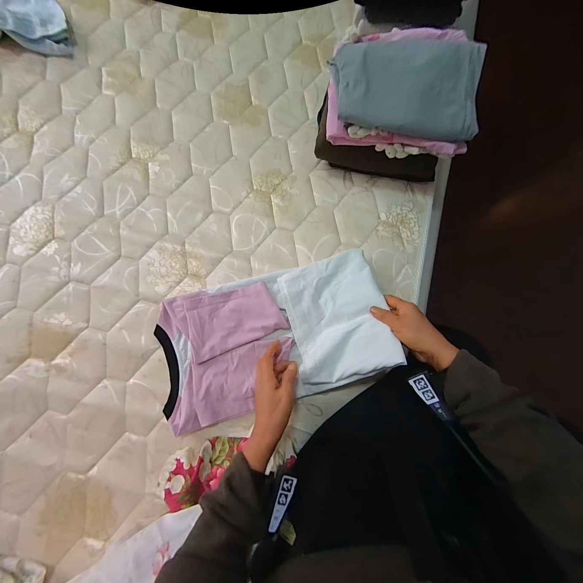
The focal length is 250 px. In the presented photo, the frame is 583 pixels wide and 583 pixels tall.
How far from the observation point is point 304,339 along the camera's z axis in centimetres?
46.8

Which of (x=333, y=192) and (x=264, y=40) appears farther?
(x=264, y=40)

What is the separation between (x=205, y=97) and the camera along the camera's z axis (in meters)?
0.61

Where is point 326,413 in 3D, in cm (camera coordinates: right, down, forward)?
(6.4, 22.3, 46.4)

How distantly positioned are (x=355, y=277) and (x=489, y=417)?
0.27 m

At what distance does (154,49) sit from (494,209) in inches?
53.03

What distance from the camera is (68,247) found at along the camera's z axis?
0.52 metres

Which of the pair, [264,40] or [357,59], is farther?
[264,40]

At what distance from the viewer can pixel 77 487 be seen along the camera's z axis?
419 millimetres

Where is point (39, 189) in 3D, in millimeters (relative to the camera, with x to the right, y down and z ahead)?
(-545, -220, 547)

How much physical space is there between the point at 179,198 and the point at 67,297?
294 millimetres

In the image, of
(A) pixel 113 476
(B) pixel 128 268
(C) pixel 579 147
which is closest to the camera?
(A) pixel 113 476

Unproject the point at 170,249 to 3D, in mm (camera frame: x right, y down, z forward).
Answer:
(-250, -86, 524)

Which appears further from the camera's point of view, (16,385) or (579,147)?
(579,147)

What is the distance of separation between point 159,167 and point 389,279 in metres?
0.56

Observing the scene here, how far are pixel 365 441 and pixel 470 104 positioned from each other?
23.30 inches

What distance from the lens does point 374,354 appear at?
0.40 meters

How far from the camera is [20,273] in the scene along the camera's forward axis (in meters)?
0.50

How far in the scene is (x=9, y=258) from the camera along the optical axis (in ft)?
1.66

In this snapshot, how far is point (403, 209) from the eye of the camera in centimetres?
54.6

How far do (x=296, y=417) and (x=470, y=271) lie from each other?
3.352 ft

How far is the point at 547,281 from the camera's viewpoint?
0.78 m

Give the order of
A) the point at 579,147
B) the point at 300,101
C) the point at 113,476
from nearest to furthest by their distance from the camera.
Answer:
the point at 113,476 < the point at 300,101 < the point at 579,147
